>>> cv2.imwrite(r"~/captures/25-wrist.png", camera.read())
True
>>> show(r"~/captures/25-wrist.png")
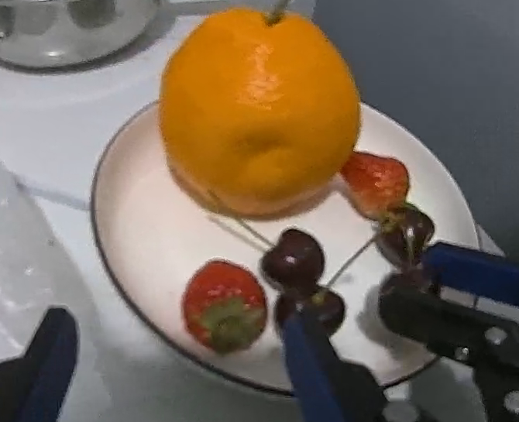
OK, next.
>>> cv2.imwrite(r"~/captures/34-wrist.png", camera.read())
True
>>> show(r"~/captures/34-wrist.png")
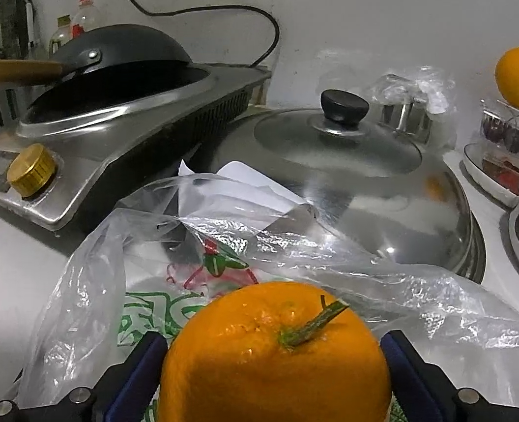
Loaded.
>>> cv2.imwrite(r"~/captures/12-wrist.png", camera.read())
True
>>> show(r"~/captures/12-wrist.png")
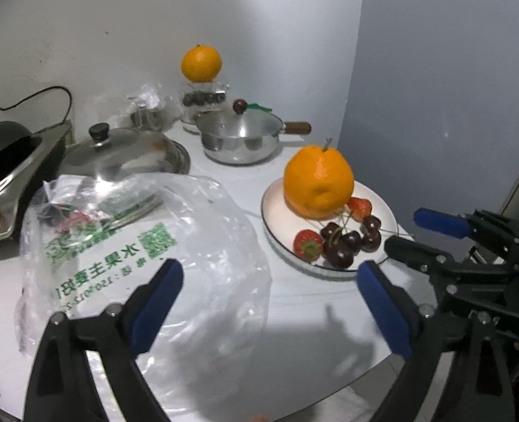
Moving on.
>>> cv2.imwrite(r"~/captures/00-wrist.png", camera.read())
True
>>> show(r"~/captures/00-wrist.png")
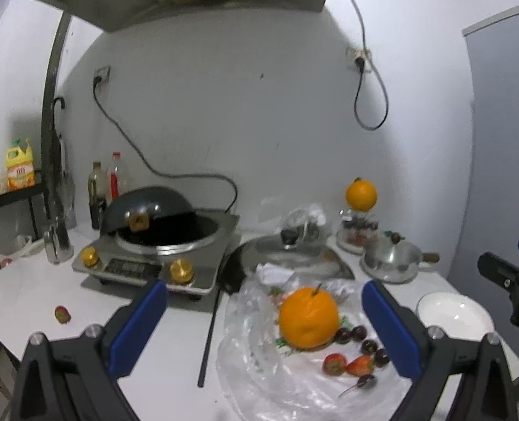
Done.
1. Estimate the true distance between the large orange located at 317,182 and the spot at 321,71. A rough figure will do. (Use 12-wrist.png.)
62 cm
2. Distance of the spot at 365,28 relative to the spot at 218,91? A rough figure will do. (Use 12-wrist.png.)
40 cm
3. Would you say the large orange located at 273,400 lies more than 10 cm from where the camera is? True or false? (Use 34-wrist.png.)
false
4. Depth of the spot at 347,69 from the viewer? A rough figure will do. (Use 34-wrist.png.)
46 cm
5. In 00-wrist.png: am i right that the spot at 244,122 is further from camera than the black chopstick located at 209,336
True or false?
true
